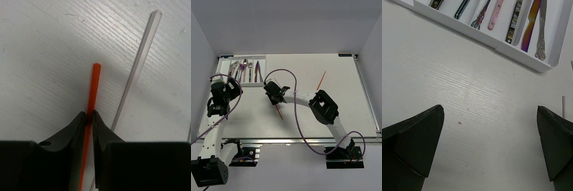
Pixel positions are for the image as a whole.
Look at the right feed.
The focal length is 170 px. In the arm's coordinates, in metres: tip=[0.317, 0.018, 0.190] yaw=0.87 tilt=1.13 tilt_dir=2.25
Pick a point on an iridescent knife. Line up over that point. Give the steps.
Iridescent knife: at (530, 22)
Where the gripper would land: (458, 117)
Offset right in the image: about 0.158 m
Offset up in the image: about 0.225 m
Image right, in the arm's axes = (cos(yaw), sin(yaw)) = (cos(0.87), sin(0.87)) = (0.645, 0.764)
Image up, in the arm's axes = (-sin(yaw), cos(yaw)) = (-0.764, 0.645)
Move = offset right * image right + offset up * image up = 0.158 * (0.645, 0.764) + 0.225 * (-0.764, 0.645) = (-0.070, 0.266) m
Goal = tip + move = (0.317, 0.018) + (-0.070, 0.266) = (0.247, 0.284) m
Length of the move = sqrt((-0.070)^2 + 0.266^2) = 0.275 m
Lined up before the move (within 0.02 m)? 0.275 >= 0.02, so no
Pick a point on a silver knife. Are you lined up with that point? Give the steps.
Silver knife: at (542, 29)
Where the gripper would land: (458, 117)
Offset right in the image: about 0.189 m
Offset up in the image: about 0.215 m
Image right, in the arm's axes = (cos(yaw), sin(yaw)) = (cos(0.87), sin(0.87)) = (0.645, 0.764)
Image up, in the arm's axes = (-sin(yaw), cos(yaw)) = (-0.764, 0.645)
Move = offset right * image right + offset up * image up = 0.189 * (0.645, 0.764) + 0.215 * (-0.764, 0.645) = (-0.042, 0.283) m
Goal = tip + move = (0.317, 0.018) + (-0.042, 0.283) = (0.275, 0.301) m
Length of the move = sqrt((-0.042)^2 + 0.283^2) = 0.286 m
Lined up (within 0.02 m)? 0.286 >= 0.02, so no
